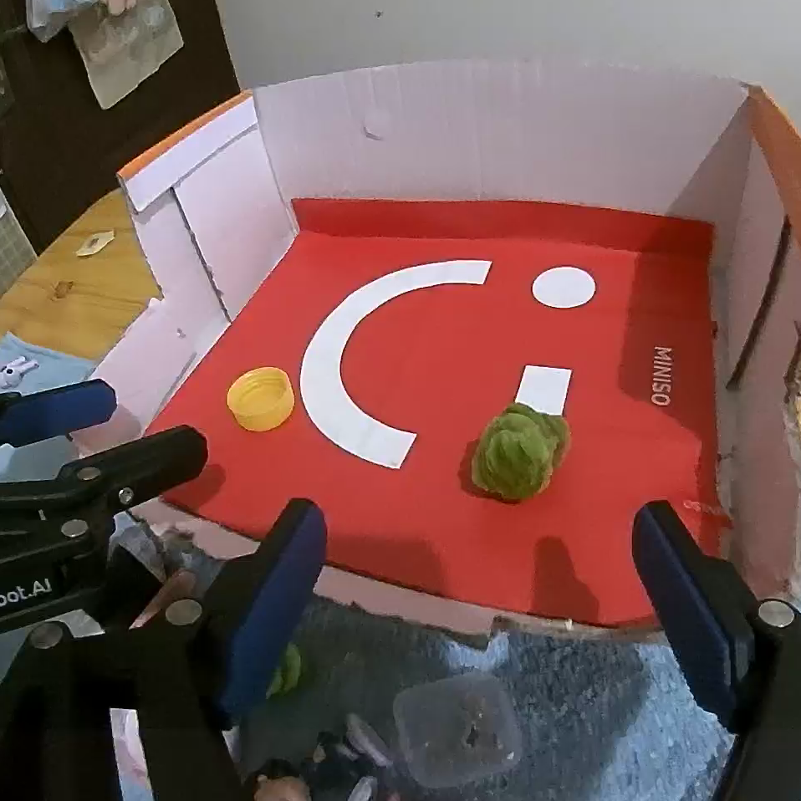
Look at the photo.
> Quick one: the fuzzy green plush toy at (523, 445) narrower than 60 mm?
Yes.
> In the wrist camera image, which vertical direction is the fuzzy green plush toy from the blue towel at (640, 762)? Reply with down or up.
up
